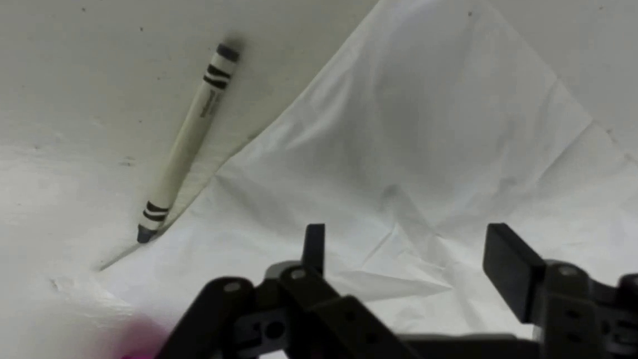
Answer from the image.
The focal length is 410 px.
As the crow flies, the crayon at pixel (187, 141) to the point at (214, 161) is 1.3 cm.
Looking at the crayon at pixel (187, 141) and the point at (462, 319), the one further back is the point at (462, 319).
The z-distance from the camera to the napkin at pixel (419, 132) is 17.2 cm.
As the crow flies, the napkin at pixel (419, 132) to the point at (462, 319) is 9.9 cm.
Measured from the camera, the closer of the point at (214, 161) and the point at (322, 316) is the point at (322, 316).
